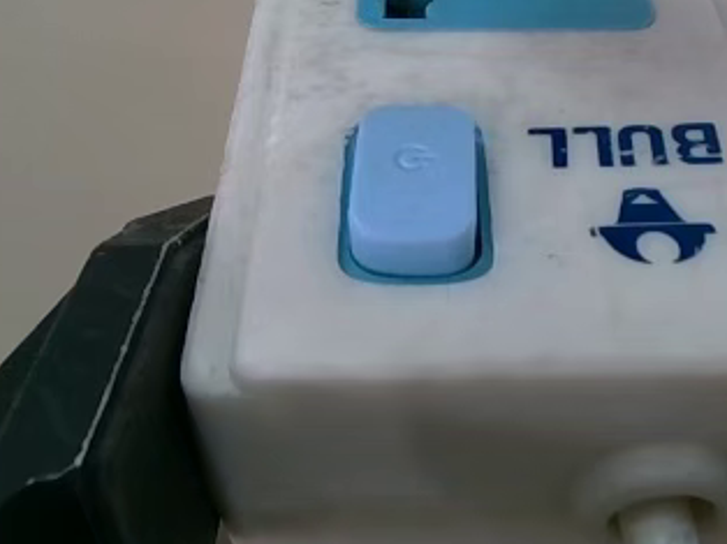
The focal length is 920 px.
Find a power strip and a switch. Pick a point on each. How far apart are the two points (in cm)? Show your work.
Power strip: at (531, 283), depth: about 7.2 cm
Switch: at (413, 179), depth: about 7.5 cm
Gap across the image: about 1.2 cm
Depth gap = 7.5 - 7.2 = 0.3 cm
Straight-line distance = sqrt(gap across the image^2 + depth gap^2) = sqrt(1.2^2 + 0.3^2) = 1.2 cm
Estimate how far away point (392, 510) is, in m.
0.08
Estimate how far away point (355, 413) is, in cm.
6.8
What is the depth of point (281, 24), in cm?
9.8
